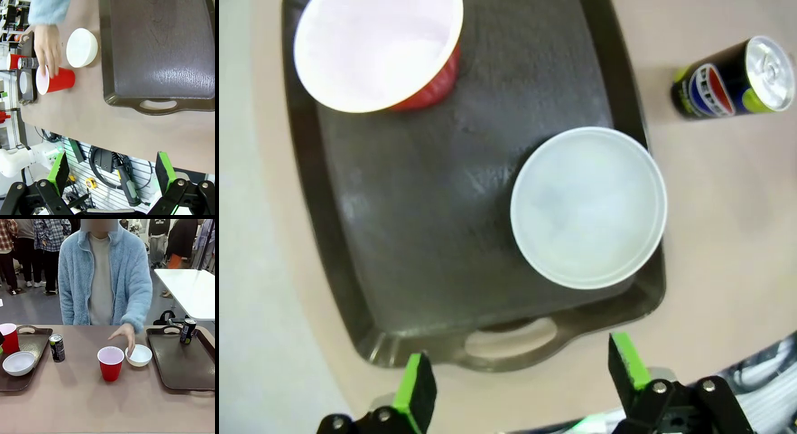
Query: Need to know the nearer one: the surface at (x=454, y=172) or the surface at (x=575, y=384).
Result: The surface at (x=454, y=172).
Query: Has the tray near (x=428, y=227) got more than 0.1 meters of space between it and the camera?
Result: Yes.
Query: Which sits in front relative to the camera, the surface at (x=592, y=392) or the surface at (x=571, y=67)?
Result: The surface at (x=571, y=67).
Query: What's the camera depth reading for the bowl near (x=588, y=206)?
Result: 0.245 meters.
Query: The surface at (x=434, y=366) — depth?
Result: 0.292 meters.
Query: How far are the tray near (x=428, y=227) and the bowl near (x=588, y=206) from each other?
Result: 0.130 meters.
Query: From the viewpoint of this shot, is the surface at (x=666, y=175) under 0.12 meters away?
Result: No.
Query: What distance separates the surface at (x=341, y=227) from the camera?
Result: 0.260 meters.
